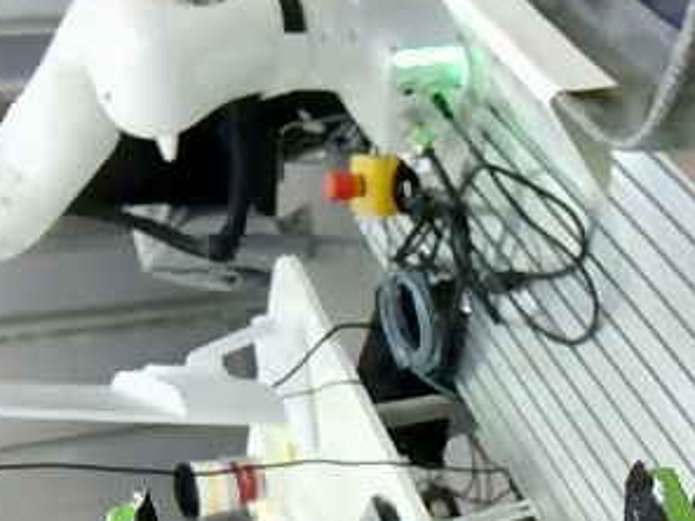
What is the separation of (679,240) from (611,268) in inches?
3.29

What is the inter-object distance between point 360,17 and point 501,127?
0.579 feet

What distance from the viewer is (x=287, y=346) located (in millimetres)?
1098

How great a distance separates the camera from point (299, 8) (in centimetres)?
80.9

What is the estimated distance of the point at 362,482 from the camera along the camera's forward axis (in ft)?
3.07

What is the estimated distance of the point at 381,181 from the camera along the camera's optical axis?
0.93 m

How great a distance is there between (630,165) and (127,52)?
0.44 metres

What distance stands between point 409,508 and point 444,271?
249 millimetres

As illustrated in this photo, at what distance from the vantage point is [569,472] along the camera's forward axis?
0.71 m

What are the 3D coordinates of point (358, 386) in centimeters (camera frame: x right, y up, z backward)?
(1.2, -14.1, -95.6)

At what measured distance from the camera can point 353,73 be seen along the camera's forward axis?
85.1cm

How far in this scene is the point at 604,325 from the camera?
65.0 cm

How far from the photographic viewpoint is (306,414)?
1.06 m

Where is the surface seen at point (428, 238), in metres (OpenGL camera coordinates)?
(0.087, 0.025, -0.923)

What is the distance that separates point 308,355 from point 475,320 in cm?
26.3

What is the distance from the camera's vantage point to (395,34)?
32.09 inches

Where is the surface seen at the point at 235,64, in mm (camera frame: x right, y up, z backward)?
(-105, 186, -792)
